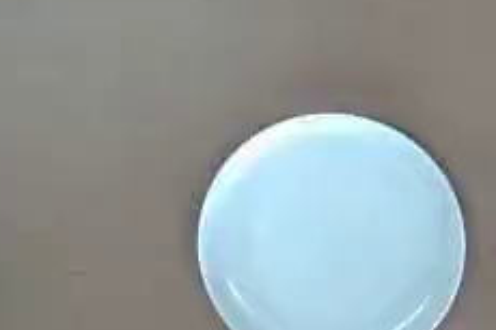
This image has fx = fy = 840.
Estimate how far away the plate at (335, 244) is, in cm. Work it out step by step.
Real size ≈ 18.7 cm
Edge pixels: (197, 245), (466, 245)
Size in the image = 466 - 197 = 269 px
Distance = focal length · real size / size in the image = 840 · 18.7 / 269 = 58.4 cm
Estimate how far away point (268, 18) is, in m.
0.573
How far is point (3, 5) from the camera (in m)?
0.576
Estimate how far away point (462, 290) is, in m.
0.601
